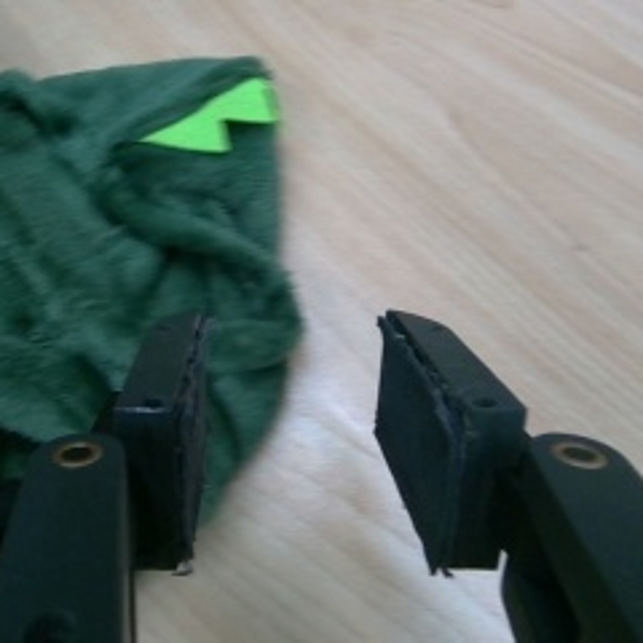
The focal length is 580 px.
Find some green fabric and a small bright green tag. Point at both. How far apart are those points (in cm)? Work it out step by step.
Green fabric: pixel (73, 234), depth ≈ 16.1 cm
Small bright green tag: pixel (245, 103), depth ≈ 17.3 cm
Offset across the image ≈ 6.2 cm
Depth offset = 17.3 - 16.1 = 1.2 cm
Distance = sqrt(offset across the image^2 + depth offset^2) = sqrt(6.2^2 + 1.2^2) = 6.3 cm
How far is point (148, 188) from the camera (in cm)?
16.7
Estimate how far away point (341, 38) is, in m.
0.205
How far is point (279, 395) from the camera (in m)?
0.158
